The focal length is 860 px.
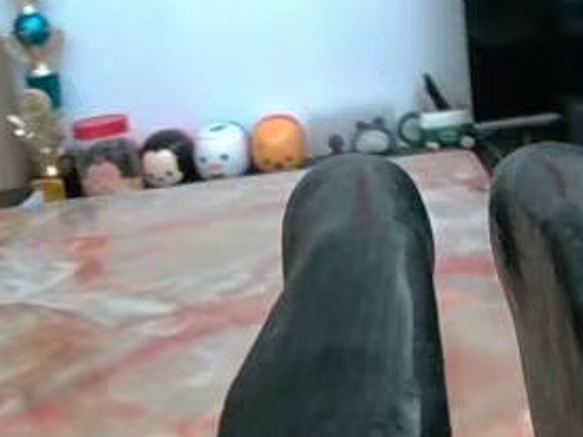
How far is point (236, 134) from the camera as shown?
153.6 cm

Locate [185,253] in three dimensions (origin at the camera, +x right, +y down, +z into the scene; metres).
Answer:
(-0.088, 0.029, 0.740)

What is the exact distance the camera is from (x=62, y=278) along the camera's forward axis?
724 millimetres

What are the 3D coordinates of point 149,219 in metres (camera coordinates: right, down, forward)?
(-0.137, 0.000, 0.861)

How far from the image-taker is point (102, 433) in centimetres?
46.8

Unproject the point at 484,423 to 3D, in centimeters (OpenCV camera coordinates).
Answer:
(9.4, 9.9, 40.8)

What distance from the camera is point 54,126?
1533mm

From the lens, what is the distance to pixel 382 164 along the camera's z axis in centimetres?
9.9

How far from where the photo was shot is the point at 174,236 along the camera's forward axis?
0.792 m

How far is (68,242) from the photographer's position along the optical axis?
0.825 metres

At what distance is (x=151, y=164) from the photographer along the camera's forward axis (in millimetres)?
1525

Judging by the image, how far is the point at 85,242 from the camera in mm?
816
